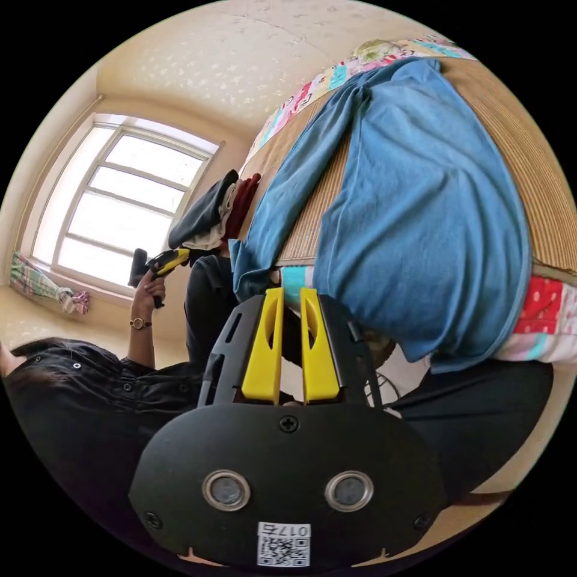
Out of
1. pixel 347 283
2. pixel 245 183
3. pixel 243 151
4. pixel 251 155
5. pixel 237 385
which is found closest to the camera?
pixel 237 385

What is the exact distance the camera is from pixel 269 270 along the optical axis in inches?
12.90

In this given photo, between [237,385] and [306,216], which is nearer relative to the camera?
[237,385]

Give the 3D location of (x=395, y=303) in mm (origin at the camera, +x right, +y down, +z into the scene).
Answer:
(109, 8, 152)

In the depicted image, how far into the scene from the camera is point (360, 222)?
0.601ft

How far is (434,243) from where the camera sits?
115 mm

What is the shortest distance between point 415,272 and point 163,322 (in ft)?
6.101

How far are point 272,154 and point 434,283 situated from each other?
2.555ft

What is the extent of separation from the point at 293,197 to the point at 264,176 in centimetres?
38.0

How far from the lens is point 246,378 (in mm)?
64

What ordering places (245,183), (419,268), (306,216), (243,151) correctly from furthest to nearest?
(243,151) → (245,183) → (306,216) → (419,268)

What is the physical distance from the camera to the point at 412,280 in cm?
13.3

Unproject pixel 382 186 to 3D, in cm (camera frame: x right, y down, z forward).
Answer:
(12.0, -13.9, 17.0)

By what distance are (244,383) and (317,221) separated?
0.857 ft

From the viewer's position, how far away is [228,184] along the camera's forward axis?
575mm

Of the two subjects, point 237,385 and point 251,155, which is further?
point 251,155

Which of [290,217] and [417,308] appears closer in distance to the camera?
[417,308]

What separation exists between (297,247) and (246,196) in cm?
44.8

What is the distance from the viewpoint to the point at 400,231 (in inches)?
5.64

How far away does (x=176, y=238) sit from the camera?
569 mm

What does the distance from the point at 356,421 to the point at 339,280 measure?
171 mm

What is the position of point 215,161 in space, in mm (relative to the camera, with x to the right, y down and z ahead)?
(-733, -1334, 1282)

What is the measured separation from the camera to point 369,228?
0.173m
